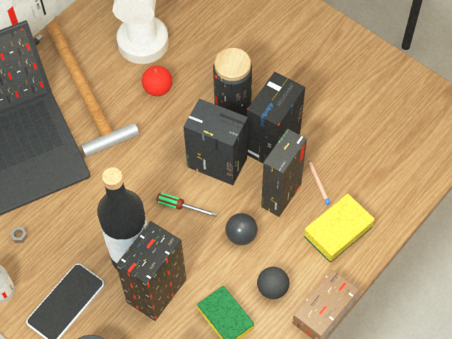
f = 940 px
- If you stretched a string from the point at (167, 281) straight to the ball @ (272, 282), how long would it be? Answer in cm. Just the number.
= 18
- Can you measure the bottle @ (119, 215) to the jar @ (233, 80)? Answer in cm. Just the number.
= 37
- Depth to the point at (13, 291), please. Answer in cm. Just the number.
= 167
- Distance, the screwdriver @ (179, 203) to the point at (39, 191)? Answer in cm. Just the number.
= 26
